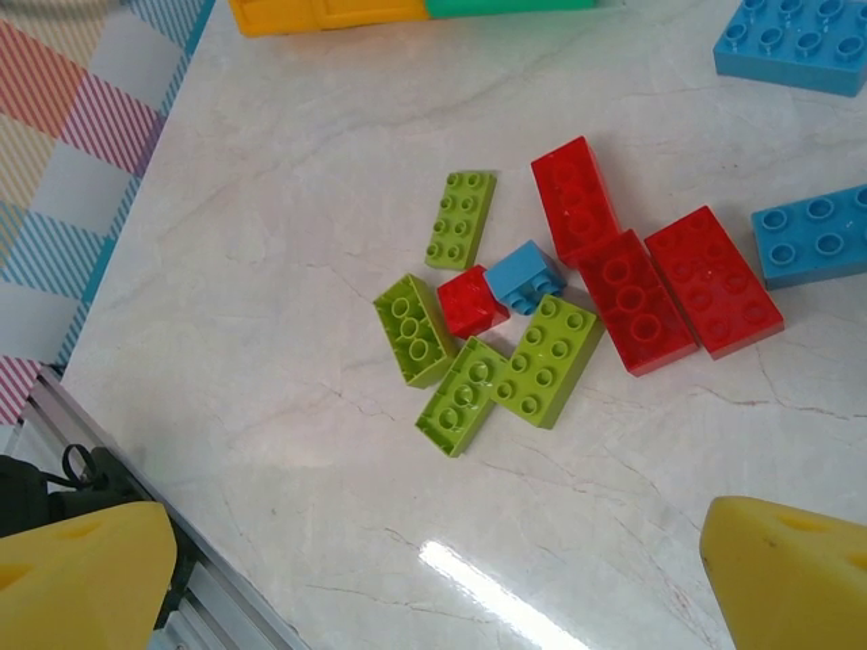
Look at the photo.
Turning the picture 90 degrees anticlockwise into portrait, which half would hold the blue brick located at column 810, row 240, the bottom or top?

top

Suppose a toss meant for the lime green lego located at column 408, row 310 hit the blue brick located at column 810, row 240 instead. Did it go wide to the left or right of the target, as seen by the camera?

right

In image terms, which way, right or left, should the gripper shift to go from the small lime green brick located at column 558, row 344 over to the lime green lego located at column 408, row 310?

left

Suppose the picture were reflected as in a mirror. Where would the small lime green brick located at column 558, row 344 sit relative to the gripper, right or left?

left

